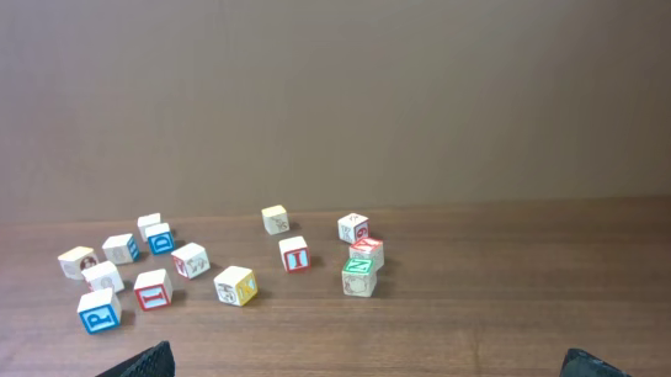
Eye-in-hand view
Left or right: which lateral move takes the gripper toward the bird cube @ (235,281)?
(a) left
(b) right
(a) left
Going by the photo, to move the red-faced cube @ (294,254) to where the cat cube @ (191,260) is, would you go right or left?
(a) right
(b) left
(b) left
